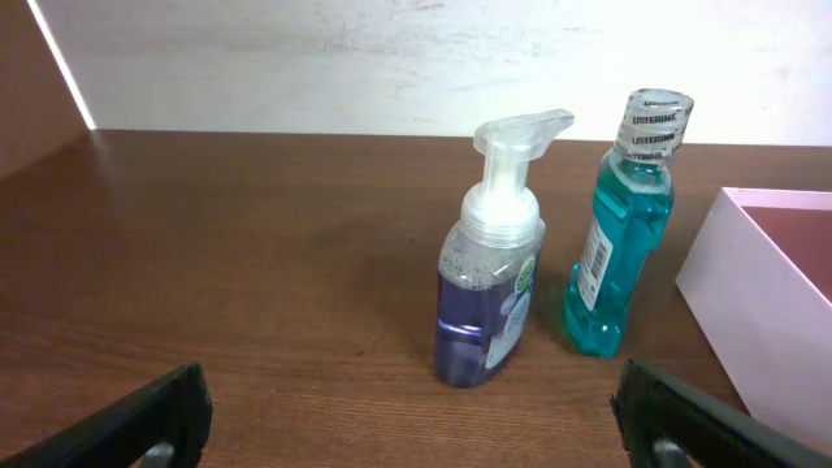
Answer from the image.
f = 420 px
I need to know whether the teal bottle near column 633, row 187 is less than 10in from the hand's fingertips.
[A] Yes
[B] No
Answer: A
